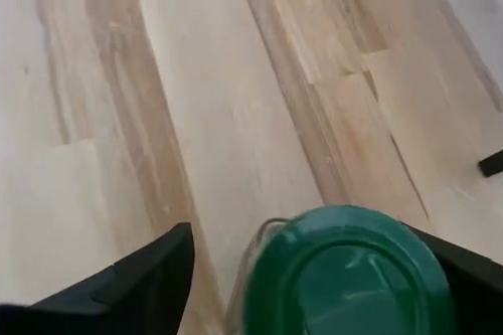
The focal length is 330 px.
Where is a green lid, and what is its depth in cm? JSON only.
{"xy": [348, 300], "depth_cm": 6.5}
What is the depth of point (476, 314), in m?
0.068
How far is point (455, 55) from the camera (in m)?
0.230
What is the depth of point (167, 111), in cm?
19.2
